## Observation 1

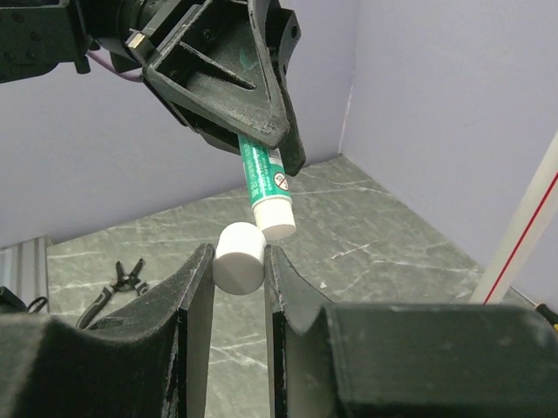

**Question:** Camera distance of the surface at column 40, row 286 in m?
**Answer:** The distance from the camera to the surface at column 40, row 286 is 0.639 metres.

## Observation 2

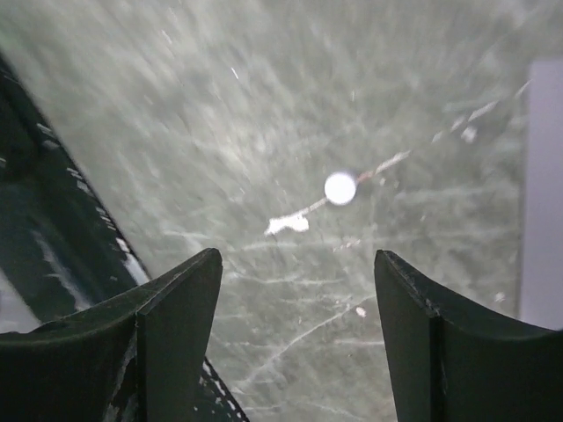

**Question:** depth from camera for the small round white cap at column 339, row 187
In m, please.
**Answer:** The small round white cap at column 339, row 187 lies at roughly 0.257 metres from the camera.

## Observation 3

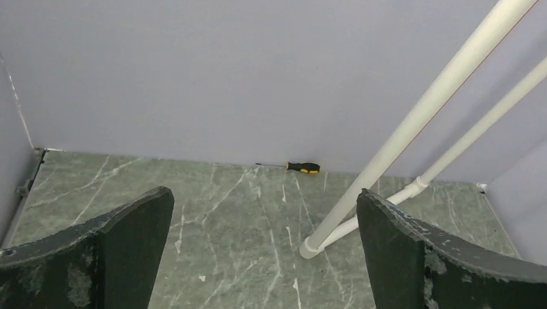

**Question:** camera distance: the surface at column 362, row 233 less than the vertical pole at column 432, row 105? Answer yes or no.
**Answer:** yes

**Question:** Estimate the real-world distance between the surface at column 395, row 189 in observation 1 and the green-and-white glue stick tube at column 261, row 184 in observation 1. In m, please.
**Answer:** In the real scene, the surface at column 395, row 189 in observation 1 and the green-and-white glue stick tube at column 261, row 184 in observation 1 are separated by 0.722 metres, point to point.

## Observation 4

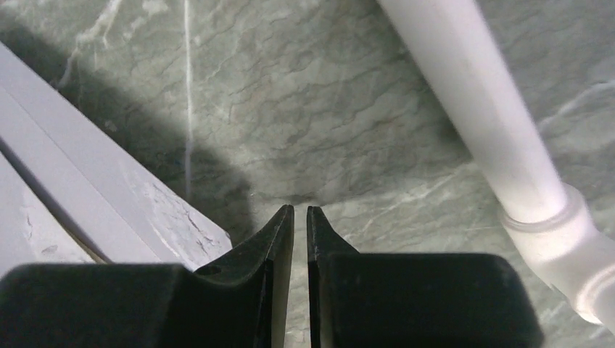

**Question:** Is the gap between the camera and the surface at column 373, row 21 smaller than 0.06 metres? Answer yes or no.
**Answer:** no

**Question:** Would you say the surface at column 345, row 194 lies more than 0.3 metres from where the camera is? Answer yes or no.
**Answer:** no

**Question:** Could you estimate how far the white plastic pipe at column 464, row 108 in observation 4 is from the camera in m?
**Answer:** The distance from the camera to the white plastic pipe at column 464, row 108 in observation 4 is 0.120 metres.

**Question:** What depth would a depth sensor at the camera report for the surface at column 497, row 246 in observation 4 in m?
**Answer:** The surface at column 497, row 246 in observation 4 appears at a camera distance of 0.177 metres.

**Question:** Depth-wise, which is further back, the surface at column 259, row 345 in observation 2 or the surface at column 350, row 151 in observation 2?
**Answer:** Depth comparison of the surface at column 259, row 345 in observation 2 and the surface at column 350, row 151 in observation 2: the farther is the surface at column 259, row 345 in observation 2.

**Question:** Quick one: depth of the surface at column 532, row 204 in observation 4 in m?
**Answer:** The surface at column 532, row 204 in observation 4 sits 0.133 metres from the camera.

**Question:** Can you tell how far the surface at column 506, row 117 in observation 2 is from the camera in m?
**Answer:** Measured from the camera, the surface at column 506, row 117 in observation 2 is 0.221 metres away.

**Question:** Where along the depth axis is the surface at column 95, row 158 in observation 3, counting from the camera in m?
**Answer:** The z-distance from the camera to the surface at column 95, row 158 in observation 3 is 0.721 metres.

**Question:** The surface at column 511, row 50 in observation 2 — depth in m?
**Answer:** Seen from the camera, the surface at column 511, row 50 in observation 2 lies at a depth of 0.212 metres.

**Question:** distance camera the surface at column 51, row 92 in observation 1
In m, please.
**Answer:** The camera sees the surface at column 51, row 92 in observation 1 at a depth of 0.593 metres.

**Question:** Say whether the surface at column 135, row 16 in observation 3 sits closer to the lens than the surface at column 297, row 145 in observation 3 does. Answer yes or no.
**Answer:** yes

